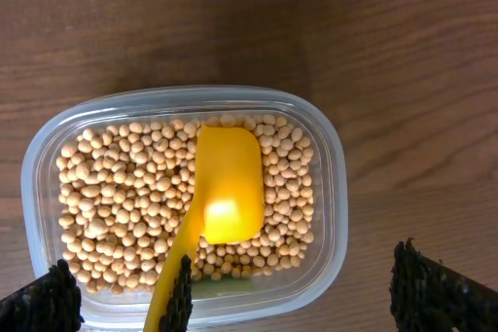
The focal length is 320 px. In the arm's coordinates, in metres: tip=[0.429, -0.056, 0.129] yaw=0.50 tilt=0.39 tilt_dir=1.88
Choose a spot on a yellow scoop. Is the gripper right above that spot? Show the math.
Yellow scoop: at (225, 212)
Going straight down, the gripper lands at: (216, 238)
Gap right in the picture ≈ 0.003 m
Gap up in the picture ≈ 0.013 m
Picture right, in the arm's axes = (cos(yaw), sin(yaw)) = (cos(0.50), sin(0.50)) = (0.878, 0.479)
Picture up, in the arm's axes = (-sin(yaw), cos(yaw)) = (-0.479, 0.878)
Move = gap right × picture right + gap up × picture up = 0.003 × (0.878, 0.479) + 0.013 × (-0.479, 0.878) = (-0.004, 0.013) m
Target = tip + move = (0.429, -0.056) + (-0.004, 0.013) = (0.425, -0.043) m
Length of the move = √((-0.004)² + 0.013²) = 0.014 m
Lined up (within 0.02 m)? 0.014 < 0.02, so yes
